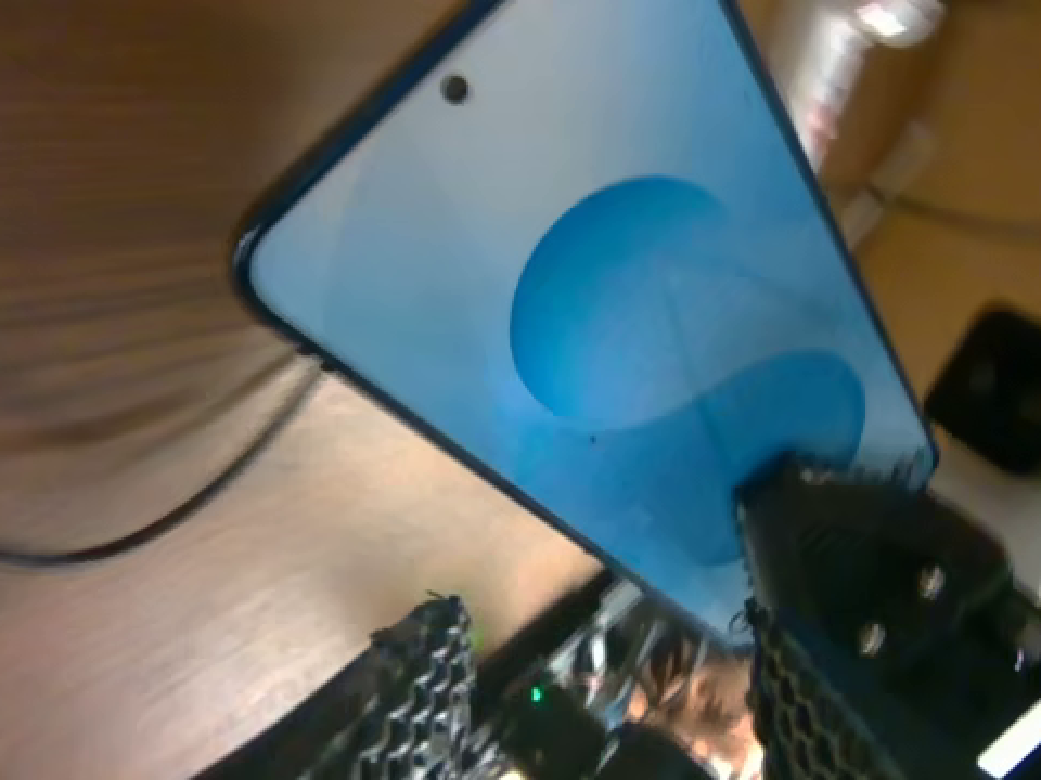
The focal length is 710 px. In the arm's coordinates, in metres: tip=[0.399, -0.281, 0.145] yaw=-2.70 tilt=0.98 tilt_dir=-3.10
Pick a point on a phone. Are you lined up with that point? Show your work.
Phone: pixel (543, 250)
Spot straight below the gripper: (68, 244)
Offset right in the picture: about 0.025 m
Offset up in the picture: about 0.036 m
Picture right, in the arm's axes = (cos(yaw), sin(yaw)) = (cos(-2.70), sin(-2.70)) = (-0.904, -0.427)
Picture up, in the arm's axes = (-sin(yaw), cos(yaw)) = (0.427, -0.904)
Move = offset right * picture right + offset up * picture up = 0.025 * (-0.904, -0.427) + 0.036 * (0.427, -0.904) = (-0.007, -0.043) m
Target = tip + move = (0.399, -0.281) + (-0.007, -0.043) = (0.392, -0.324) m
Distance to move = sqrt((-0.007)^2 + (-0.043)^2) = 0.044 m
Lined up (within 0.02 m)? 0.044 >= 0.02, so no
